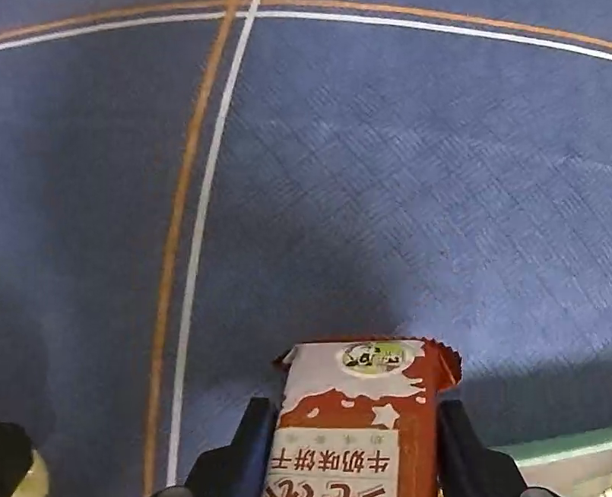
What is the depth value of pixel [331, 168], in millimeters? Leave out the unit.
164
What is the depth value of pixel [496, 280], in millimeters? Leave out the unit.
149
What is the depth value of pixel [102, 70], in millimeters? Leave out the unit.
188
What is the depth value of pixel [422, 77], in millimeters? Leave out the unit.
166
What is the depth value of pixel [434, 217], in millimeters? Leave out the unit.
156
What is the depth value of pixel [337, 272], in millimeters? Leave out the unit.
157
